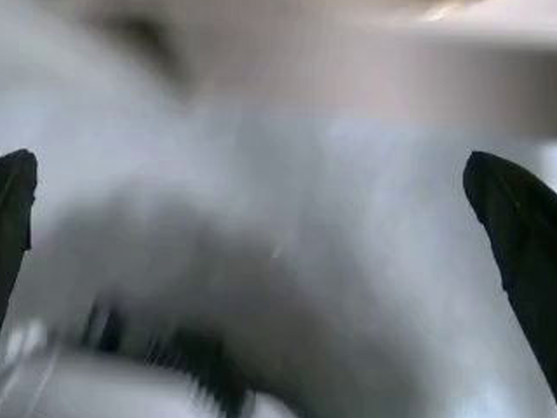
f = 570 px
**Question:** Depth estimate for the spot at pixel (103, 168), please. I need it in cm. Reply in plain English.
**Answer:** The spot at pixel (103, 168) has a depth from the camera of 72.6 centimetres.

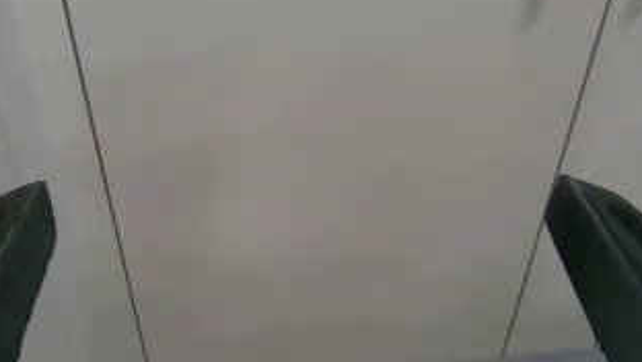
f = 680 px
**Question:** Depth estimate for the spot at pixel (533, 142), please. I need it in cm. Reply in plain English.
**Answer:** The spot at pixel (533, 142) has a depth from the camera of 56.7 centimetres.

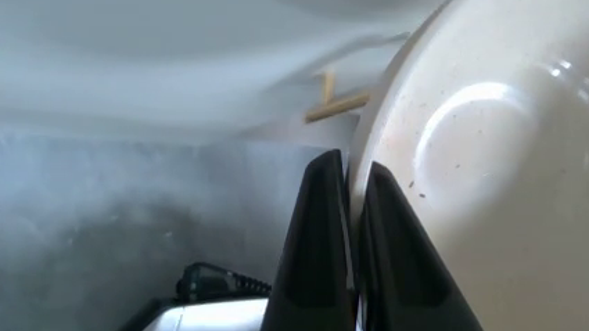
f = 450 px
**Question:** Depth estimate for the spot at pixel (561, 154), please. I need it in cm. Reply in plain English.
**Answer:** The spot at pixel (561, 154) has a depth from the camera of 16.6 centimetres.

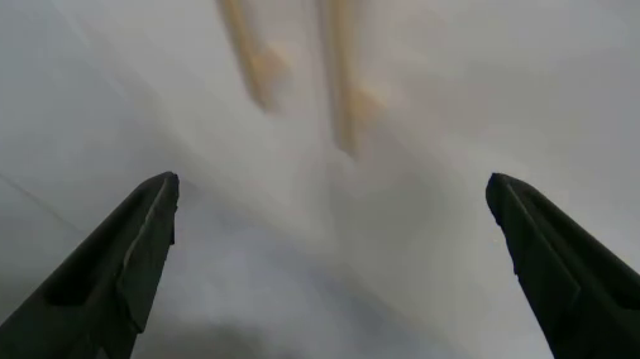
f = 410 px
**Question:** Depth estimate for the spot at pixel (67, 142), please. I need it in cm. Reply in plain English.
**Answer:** The spot at pixel (67, 142) has a depth from the camera of 58.5 centimetres.

